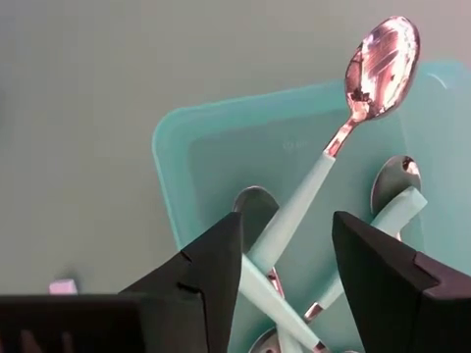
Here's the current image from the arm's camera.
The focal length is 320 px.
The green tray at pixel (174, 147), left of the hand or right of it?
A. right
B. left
B
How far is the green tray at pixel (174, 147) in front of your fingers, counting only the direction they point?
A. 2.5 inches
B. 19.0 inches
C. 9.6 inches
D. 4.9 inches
D
